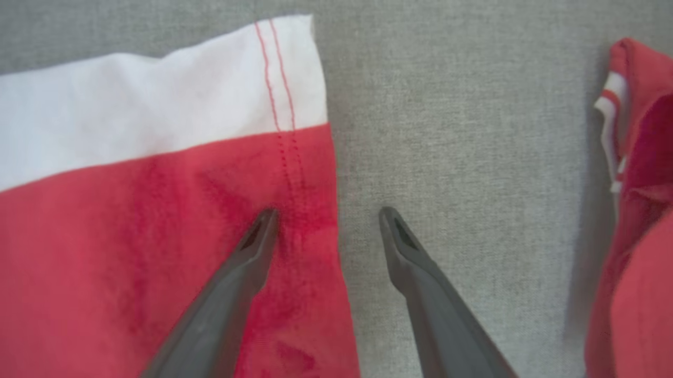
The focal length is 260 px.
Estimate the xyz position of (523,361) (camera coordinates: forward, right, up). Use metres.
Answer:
(0.120, 0.090, -0.073)

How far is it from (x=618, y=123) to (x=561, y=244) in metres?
0.05

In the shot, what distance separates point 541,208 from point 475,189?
0.103ft

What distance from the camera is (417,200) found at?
0.351ft

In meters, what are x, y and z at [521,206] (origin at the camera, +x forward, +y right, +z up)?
(0.109, 0.079, 0.001)

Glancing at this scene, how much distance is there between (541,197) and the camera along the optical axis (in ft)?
0.36

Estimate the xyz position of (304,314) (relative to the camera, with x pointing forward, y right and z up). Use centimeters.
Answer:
(11.0, -1.4, -4.5)

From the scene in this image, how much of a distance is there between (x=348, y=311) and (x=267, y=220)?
0.05 m

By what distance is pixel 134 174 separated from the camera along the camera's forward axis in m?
0.10

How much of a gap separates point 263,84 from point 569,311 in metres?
0.17

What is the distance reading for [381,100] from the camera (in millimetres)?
102

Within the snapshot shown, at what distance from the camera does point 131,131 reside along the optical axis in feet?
0.34

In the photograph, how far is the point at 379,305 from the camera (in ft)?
0.37

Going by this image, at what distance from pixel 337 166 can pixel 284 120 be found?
27 millimetres

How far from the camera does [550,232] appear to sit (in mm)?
111

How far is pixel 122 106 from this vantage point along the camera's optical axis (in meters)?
0.10

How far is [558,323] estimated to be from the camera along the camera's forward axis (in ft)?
0.39

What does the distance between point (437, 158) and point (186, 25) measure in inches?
4.37
